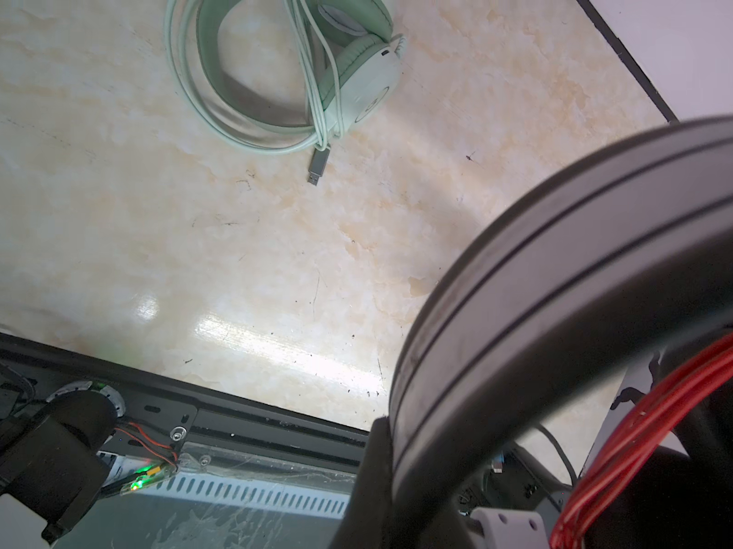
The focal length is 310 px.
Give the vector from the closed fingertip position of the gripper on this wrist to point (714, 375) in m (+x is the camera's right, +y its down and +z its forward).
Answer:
(0.123, -0.011, 0.009)

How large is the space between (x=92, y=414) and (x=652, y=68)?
36.31 inches

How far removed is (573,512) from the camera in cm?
12.9

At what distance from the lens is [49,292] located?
0.344 metres

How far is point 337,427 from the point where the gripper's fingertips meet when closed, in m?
0.403

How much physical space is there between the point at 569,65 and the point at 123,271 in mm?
665

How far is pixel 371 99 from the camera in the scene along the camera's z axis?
29.8cm

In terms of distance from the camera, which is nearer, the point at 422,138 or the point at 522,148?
the point at 422,138

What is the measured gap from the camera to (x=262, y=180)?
0.371 m

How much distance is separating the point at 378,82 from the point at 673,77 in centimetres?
61.8

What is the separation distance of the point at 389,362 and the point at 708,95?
740mm

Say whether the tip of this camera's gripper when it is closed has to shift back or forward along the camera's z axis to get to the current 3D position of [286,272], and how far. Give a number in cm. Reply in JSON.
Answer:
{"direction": "forward", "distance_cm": 30.4}

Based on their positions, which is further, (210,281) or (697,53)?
(697,53)

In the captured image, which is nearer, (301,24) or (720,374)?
(720,374)

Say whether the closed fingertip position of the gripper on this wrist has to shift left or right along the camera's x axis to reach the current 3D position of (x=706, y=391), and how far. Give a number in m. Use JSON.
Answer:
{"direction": "right", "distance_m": 0.120}

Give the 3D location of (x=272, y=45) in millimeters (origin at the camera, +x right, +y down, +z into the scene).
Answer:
(-103, -240, 346)

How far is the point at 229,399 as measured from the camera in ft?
1.356

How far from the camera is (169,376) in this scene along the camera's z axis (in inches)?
15.35

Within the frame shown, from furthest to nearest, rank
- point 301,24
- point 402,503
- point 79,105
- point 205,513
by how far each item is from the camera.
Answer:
1. point 205,513
2. point 79,105
3. point 301,24
4. point 402,503

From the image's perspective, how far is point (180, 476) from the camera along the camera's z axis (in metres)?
0.412

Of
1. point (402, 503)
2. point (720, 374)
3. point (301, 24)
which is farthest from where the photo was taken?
point (301, 24)

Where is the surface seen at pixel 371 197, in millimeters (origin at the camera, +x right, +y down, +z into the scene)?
(9, -97, 408)

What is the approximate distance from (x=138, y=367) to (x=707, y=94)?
985 millimetres

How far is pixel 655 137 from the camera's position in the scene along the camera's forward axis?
0.049 metres

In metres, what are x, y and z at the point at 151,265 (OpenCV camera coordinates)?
(-0.232, -0.010, 0.361)

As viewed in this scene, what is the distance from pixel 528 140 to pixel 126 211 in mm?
535

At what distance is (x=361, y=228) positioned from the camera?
413 mm
